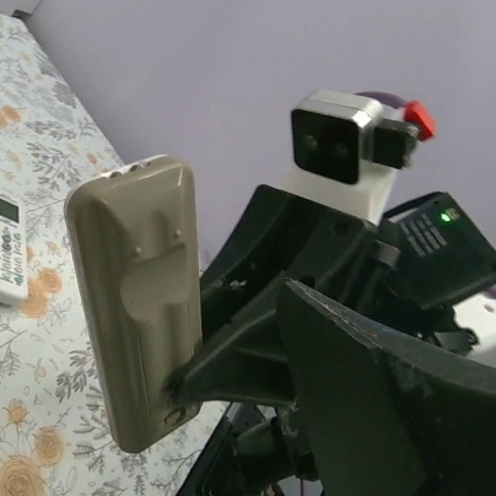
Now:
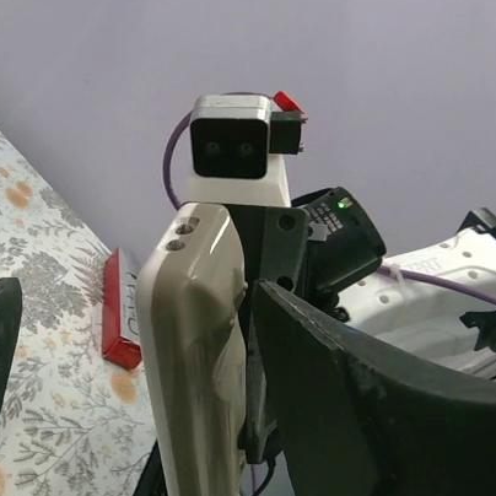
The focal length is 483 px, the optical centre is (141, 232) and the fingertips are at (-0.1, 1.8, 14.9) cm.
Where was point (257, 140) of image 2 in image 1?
[351, 143]
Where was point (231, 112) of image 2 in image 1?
[330, 108]
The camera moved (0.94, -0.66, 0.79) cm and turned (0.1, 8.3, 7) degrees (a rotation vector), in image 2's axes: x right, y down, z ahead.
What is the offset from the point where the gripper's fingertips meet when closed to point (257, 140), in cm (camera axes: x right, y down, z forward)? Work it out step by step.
Same point in image 1: (351, 143)
Lens distortion: too large to triangulate
Depth by eye ≈ 25.2 cm
Right of the camera = (x - centre x) · depth / focal length = (257 - 141) · 25.2 / 483 = 6.1 cm
Down from the camera = (y - centre y) · depth / focal length = (140 - 232) · 25.2 / 483 = -4.8 cm
Offset = (right, down, depth) - fingertips = (6.1, -4.8, 25.2) - (-0.1, 1.8, 14.9) = (6.2, -6.6, 10.3) cm
Between the fingers? no
